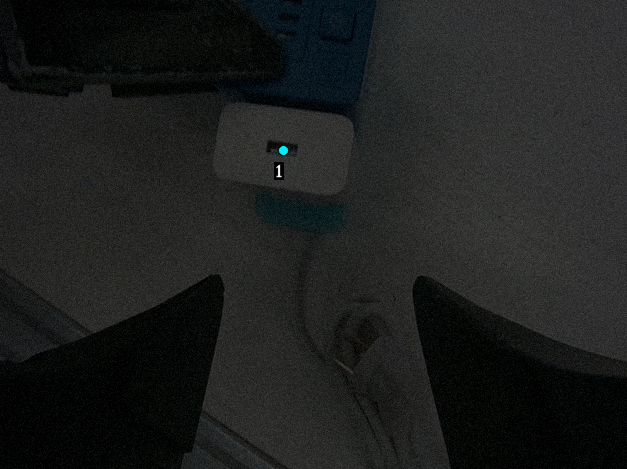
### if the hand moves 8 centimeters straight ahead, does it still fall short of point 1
no

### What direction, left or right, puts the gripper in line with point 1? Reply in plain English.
Relative to my fingers, point 1 is on my left.

